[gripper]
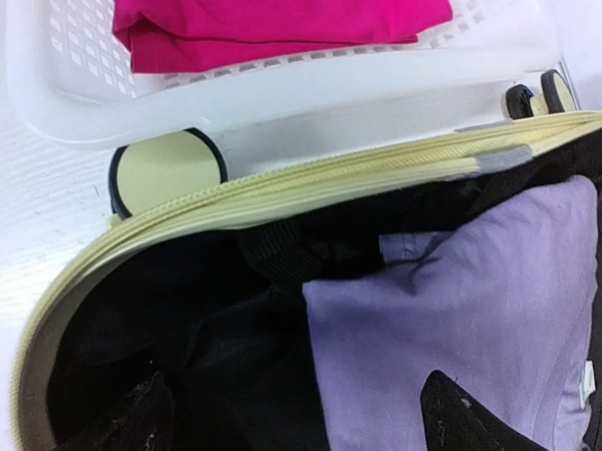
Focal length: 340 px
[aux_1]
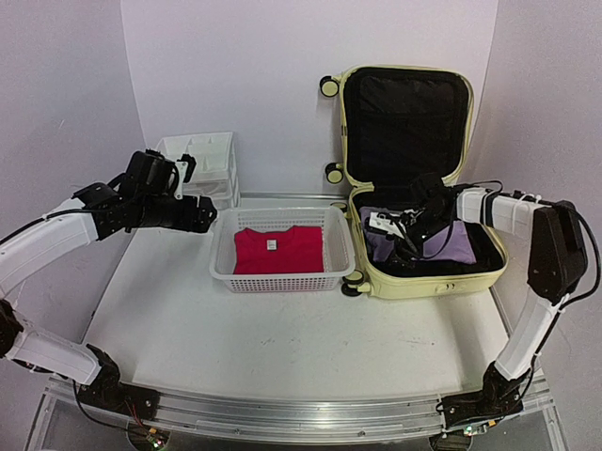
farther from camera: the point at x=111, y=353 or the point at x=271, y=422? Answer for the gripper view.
the point at x=271, y=422

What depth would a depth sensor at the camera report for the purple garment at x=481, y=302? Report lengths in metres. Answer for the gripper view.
around 0.164 m

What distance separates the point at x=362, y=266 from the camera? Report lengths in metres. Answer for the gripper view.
around 0.182 m

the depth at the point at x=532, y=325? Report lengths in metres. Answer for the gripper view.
around 0.171 m

